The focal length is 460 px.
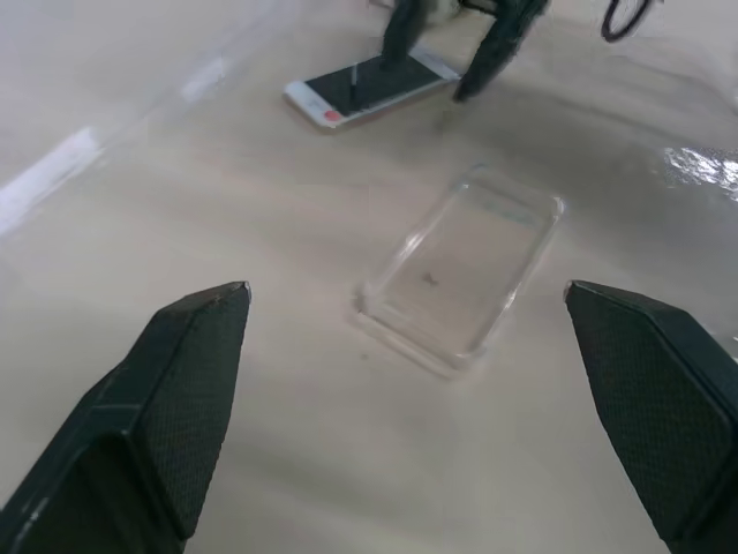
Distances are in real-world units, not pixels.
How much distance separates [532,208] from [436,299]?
8.6 centimetres

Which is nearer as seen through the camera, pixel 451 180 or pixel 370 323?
pixel 370 323

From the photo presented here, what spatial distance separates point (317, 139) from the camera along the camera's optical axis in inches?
11.02

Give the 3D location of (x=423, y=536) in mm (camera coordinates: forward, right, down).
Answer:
(142, 17, 81)

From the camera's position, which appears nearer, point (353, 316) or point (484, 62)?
point (353, 316)

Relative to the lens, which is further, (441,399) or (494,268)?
(494,268)

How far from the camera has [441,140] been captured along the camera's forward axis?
0.931 feet

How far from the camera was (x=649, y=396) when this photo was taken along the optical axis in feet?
0.229

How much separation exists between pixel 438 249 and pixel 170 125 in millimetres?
187

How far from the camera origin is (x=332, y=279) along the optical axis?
0.708 feet

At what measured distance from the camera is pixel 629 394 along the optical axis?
2.98 inches

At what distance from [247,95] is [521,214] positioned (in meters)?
0.196

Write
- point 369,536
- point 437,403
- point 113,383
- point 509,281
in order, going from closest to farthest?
point 113,383 → point 369,536 → point 437,403 → point 509,281

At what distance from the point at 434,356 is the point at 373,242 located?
6.8 cm

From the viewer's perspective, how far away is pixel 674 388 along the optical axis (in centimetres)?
6.4

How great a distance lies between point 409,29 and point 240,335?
0.790 feet

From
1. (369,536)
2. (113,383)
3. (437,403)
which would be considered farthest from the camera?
(437,403)

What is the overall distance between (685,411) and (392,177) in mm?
216

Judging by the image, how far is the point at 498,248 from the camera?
232 millimetres

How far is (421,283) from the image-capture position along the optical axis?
0.711 ft

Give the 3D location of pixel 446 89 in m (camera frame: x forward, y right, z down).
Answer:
(0.319, 0.054, -0.133)

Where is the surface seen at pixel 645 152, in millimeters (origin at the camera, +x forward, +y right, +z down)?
(288, 176, -81)

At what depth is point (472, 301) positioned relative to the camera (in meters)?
0.212
